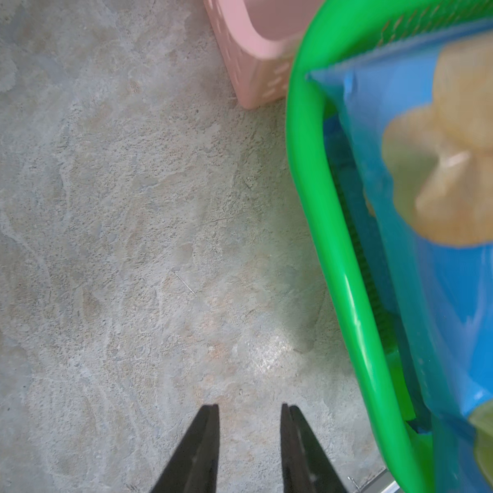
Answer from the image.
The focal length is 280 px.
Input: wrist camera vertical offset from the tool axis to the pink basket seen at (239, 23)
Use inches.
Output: up 4.6 inches
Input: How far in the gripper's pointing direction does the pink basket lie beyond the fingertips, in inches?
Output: 3.3 inches
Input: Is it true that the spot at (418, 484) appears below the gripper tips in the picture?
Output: yes
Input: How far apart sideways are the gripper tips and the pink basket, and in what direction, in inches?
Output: left 0.2 inches
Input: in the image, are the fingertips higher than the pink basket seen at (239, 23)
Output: no
